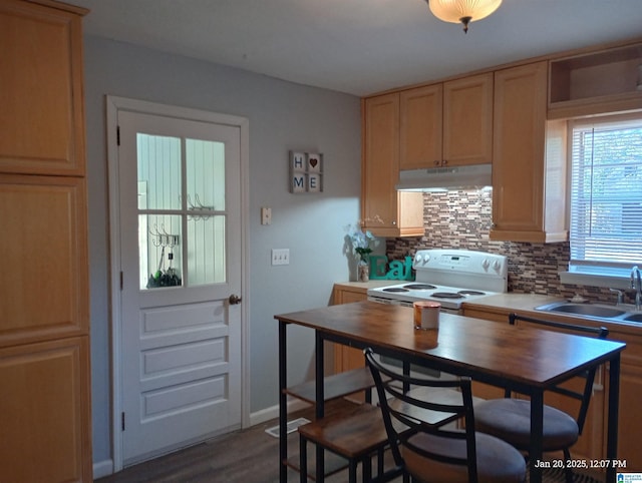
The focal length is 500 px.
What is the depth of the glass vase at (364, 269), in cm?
403.5
